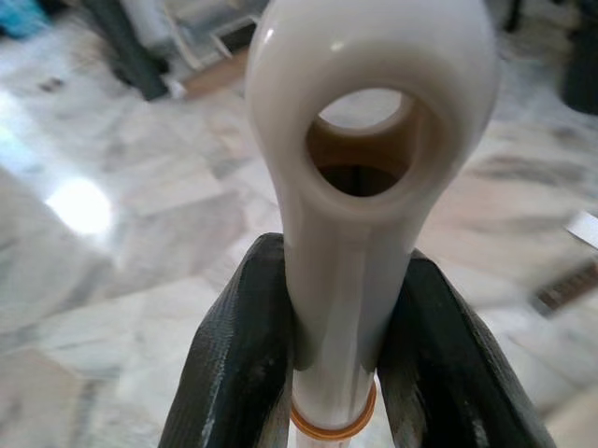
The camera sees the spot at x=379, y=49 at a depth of 5.8 cm.
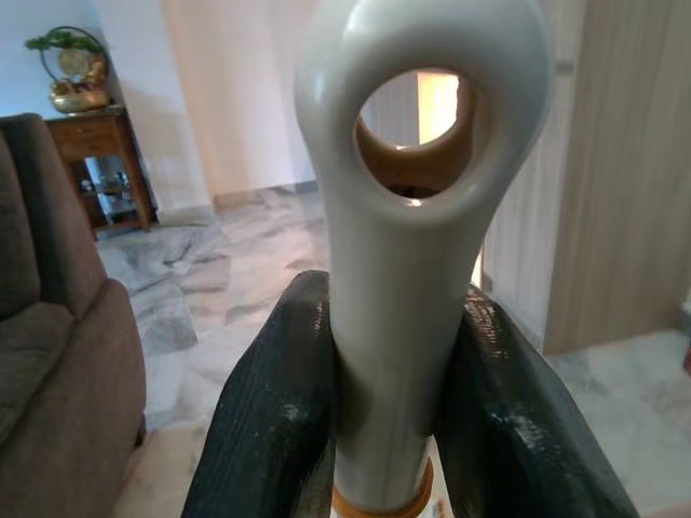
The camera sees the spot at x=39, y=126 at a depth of 84.1 cm.
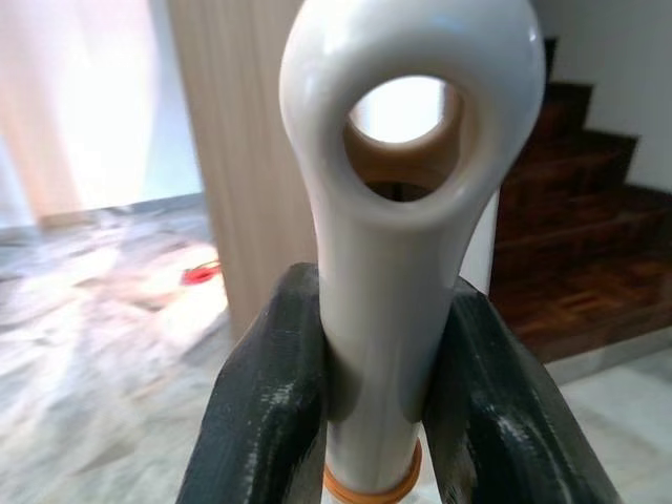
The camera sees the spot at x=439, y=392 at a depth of 7.2 cm.
